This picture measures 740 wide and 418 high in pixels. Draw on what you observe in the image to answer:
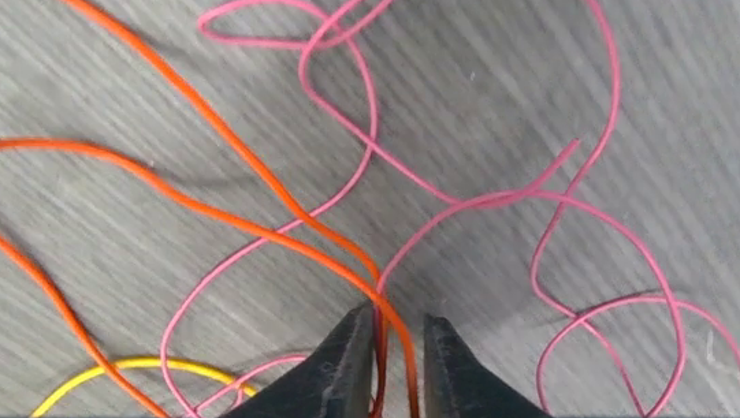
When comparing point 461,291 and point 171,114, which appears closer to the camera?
point 171,114

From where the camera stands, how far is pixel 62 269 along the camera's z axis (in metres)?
0.14

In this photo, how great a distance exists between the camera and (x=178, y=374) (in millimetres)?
157

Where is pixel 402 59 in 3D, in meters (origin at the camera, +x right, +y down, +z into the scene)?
(0.007, -0.030, 0.122)

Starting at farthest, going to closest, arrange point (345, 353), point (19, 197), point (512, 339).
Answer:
point (512, 339)
point (19, 197)
point (345, 353)

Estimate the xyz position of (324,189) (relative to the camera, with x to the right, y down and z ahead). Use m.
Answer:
(-0.010, -0.004, 0.134)

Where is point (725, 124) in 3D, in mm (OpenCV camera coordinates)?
(81, -19, 130)

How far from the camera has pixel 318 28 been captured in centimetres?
11.9

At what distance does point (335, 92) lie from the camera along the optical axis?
4.90 inches

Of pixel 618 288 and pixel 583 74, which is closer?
pixel 583 74

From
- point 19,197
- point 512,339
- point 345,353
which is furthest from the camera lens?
point 512,339

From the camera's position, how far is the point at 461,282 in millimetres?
147

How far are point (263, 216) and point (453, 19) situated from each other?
0.06 m

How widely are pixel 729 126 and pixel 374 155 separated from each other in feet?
0.27

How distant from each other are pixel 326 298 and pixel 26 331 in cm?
7.4

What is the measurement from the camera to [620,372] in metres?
0.16

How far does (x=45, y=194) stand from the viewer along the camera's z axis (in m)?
0.13

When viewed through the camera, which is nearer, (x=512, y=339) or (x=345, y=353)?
(x=345, y=353)

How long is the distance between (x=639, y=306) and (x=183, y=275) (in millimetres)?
117

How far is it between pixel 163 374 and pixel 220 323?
0.078 feet

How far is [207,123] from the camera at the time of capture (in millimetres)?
126

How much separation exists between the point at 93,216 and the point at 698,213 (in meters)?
0.14

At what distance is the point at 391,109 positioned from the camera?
0.13 meters
